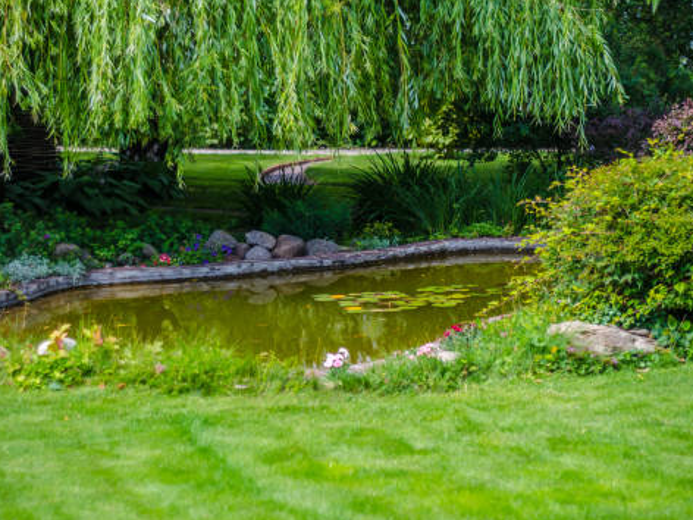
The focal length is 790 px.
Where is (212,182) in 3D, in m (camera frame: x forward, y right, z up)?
(18.22, -3.08, 1.77)

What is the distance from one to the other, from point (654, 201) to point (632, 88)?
11.9 m

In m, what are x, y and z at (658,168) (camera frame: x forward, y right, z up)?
(5.98, 2.38, 0.70)

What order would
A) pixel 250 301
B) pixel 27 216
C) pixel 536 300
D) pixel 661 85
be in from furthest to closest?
1. pixel 661 85
2. pixel 27 216
3. pixel 250 301
4. pixel 536 300

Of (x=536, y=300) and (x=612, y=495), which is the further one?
(x=536, y=300)

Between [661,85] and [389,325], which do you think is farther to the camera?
[661,85]

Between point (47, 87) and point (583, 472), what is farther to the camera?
point (47, 87)

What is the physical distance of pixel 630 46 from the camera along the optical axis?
17.4 metres

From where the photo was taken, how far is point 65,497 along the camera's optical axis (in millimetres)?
3304

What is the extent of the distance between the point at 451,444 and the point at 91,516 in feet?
5.57

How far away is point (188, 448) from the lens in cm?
386

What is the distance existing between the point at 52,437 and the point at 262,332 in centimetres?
325

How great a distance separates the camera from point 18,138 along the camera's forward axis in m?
12.4

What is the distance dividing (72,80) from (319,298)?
3594 mm

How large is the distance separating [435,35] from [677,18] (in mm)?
12097

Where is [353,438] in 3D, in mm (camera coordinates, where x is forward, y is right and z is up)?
(4011, 34, -899)

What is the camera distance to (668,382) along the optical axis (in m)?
4.92

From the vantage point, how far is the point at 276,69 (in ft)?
19.0

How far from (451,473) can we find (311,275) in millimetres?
6620

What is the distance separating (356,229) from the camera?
12.5 m

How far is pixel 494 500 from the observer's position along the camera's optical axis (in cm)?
326

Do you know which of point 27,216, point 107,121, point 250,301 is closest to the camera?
point 107,121

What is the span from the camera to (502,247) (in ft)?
38.2
